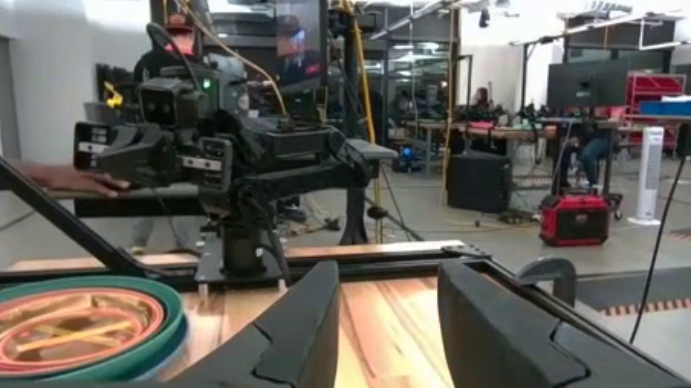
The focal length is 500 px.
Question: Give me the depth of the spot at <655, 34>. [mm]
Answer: 5340

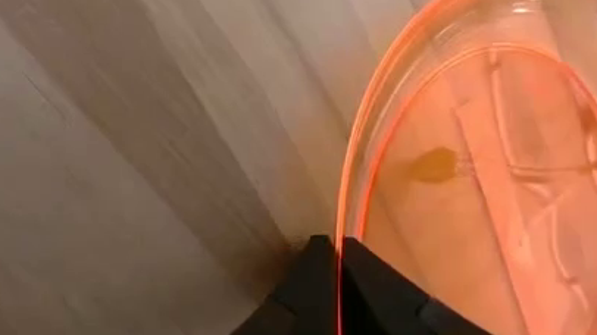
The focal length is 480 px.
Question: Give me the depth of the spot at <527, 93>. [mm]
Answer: 148

